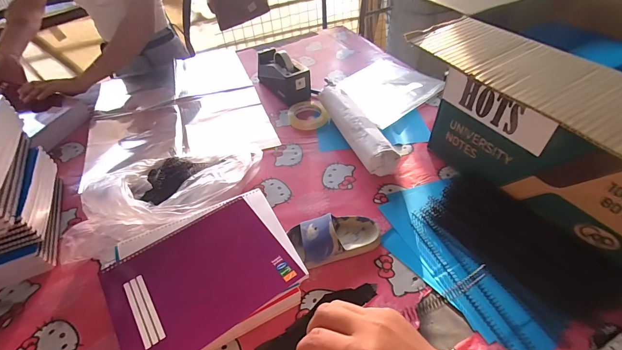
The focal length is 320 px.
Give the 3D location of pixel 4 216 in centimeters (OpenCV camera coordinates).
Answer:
(-47.3, 6.4, 47.7)

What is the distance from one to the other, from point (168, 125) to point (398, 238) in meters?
0.671

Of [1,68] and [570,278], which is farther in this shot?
[1,68]

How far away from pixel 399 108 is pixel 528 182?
48.4 cm

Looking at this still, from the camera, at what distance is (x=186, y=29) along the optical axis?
1.612 meters

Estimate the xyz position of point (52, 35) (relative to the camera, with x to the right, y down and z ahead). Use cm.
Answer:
(-114.3, -61.7, 138.1)

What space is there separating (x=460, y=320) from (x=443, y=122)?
38.6 cm

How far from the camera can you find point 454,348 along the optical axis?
451 millimetres

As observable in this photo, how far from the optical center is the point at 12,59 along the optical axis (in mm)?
932

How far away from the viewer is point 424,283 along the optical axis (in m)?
0.523

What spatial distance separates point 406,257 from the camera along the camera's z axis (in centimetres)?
55.9

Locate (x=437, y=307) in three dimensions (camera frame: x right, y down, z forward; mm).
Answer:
(194, 204, 495)

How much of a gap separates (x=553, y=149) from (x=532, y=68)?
0.158 metres

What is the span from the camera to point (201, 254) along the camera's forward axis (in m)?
0.506

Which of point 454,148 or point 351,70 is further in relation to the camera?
point 351,70

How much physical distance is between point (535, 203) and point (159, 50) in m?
1.211

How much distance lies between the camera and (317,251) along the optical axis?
1.732 ft

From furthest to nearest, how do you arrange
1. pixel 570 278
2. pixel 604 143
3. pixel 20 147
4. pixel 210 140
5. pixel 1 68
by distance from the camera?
pixel 1 68 > pixel 210 140 > pixel 20 147 > pixel 570 278 > pixel 604 143

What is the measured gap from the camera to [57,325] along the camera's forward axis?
1.604 feet

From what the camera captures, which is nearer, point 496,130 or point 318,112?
point 496,130

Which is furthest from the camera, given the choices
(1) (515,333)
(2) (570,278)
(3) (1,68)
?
(3) (1,68)

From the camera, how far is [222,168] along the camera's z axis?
0.656m

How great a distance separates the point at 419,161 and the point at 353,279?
0.333 meters
